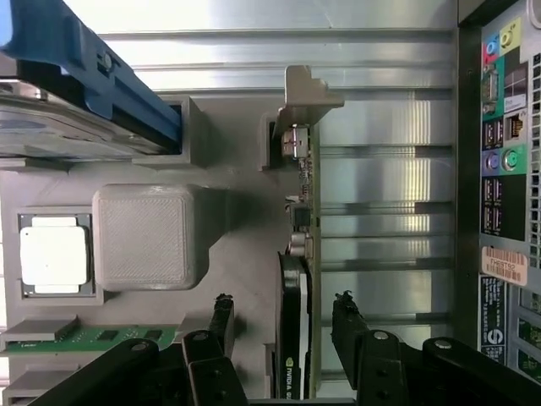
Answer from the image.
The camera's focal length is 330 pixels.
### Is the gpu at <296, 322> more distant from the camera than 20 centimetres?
no

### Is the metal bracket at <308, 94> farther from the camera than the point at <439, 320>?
no

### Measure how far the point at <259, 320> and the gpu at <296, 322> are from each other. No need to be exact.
roughly 8 centimetres

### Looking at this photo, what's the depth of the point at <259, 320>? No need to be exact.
roughly 23 centimetres

